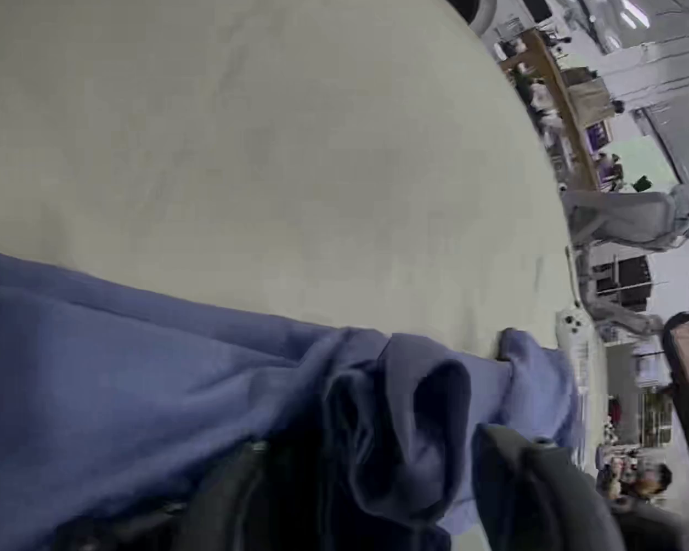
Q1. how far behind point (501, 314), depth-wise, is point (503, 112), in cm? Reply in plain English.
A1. I'd say 25.0 cm.

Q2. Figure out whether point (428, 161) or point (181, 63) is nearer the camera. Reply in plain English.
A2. Point (181, 63) is closer to the camera.

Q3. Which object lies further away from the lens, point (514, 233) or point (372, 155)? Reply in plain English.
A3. That would be point (514, 233).

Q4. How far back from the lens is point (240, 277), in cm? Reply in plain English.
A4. That's 11.5 cm.

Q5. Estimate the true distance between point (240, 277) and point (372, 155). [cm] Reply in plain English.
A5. It comes to 11.7 cm.

